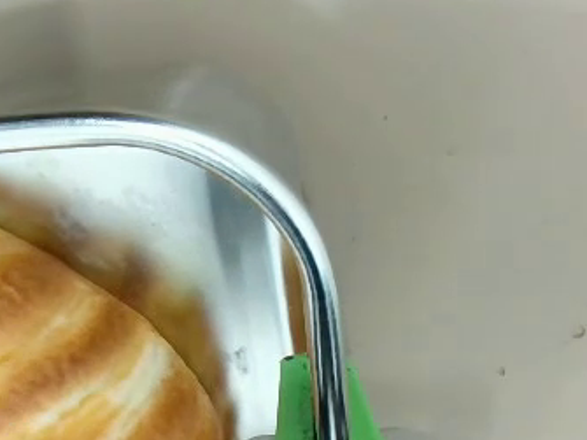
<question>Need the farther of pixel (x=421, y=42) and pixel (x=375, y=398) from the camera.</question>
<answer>pixel (x=375, y=398)</answer>
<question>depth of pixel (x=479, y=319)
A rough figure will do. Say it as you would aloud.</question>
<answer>eighteen centimetres</answer>
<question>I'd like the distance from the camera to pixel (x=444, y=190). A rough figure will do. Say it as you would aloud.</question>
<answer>sixteen centimetres</answer>
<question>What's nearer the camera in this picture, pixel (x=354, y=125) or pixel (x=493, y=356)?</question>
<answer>pixel (x=354, y=125)</answer>
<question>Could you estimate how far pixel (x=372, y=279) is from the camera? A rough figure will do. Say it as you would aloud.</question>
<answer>seventeen centimetres</answer>
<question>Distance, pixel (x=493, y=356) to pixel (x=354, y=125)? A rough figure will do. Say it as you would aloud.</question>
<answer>eight centimetres</answer>
